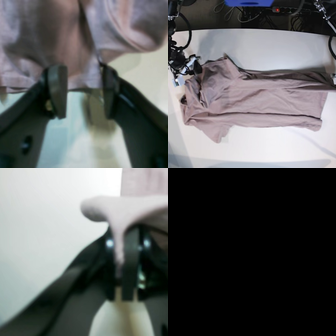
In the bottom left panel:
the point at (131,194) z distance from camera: 19.9 centimeters
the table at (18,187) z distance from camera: 23.6 centimeters
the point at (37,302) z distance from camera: 6.9 centimeters
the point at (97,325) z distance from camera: 21.0 centimeters
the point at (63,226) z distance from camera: 22.1 centimeters
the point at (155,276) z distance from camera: 8.2 centimeters
